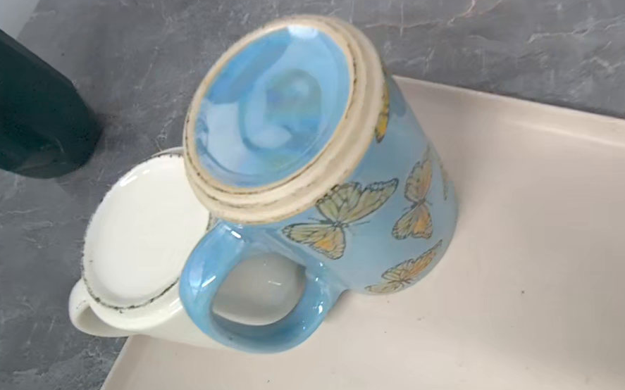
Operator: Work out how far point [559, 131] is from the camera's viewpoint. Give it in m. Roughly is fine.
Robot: I'd say 0.23 m.
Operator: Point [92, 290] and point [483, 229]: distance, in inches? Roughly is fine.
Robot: Close to 7 in.
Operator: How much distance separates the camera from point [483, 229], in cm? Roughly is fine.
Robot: Roughly 24 cm from the viewpoint.
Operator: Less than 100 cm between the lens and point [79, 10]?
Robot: yep
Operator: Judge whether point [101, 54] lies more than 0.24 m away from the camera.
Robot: yep
